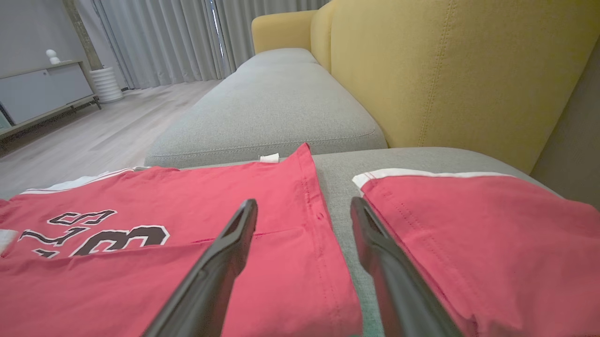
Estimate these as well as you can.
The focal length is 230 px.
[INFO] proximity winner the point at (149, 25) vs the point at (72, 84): point at (72, 84)
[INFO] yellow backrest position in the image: (445, 79)
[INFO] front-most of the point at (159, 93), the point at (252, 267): point at (252, 267)
